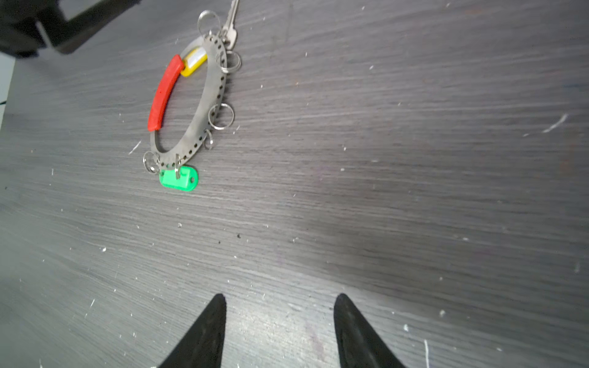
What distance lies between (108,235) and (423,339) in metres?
0.31

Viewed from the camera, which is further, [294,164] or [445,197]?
[294,164]

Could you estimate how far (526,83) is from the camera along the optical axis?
11.5cm

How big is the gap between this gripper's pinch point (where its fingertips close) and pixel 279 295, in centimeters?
6.4

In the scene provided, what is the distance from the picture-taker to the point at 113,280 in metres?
0.23

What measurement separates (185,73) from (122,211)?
0.529 ft

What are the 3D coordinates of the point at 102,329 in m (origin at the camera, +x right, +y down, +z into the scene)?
(-0.194, 0.146, 0.224)

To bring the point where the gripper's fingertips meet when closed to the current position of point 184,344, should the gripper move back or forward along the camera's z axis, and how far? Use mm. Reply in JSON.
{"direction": "back", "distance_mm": 28}

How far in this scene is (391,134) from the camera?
138 millimetres

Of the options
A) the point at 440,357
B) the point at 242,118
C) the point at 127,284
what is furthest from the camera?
the point at 127,284

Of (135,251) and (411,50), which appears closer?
(411,50)

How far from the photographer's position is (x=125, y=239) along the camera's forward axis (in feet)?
0.75

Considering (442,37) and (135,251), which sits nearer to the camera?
(442,37)

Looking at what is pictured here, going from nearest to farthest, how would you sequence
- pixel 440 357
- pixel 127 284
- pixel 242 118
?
pixel 440 357 → pixel 242 118 → pixel 127 284

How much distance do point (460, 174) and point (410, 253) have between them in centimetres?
5.2

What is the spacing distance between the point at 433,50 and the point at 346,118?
0.216ft

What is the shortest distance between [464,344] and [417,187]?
82mm

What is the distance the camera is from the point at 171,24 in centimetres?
24.4

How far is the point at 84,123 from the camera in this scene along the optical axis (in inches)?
11.51

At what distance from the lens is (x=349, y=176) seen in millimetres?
145

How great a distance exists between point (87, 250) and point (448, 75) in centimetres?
39.0

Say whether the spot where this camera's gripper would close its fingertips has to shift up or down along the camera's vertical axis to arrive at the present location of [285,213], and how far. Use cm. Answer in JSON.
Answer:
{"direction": "up", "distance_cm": 3.1}

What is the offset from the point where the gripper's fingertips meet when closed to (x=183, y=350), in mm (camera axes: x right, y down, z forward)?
(-29, -3, -31)

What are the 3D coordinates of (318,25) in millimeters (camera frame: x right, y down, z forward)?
(31, -124, 169)

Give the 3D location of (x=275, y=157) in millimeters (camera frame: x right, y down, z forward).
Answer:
(-5, -22, 169)

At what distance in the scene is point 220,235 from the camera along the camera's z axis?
18.0 cm

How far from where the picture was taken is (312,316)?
0.14 metres
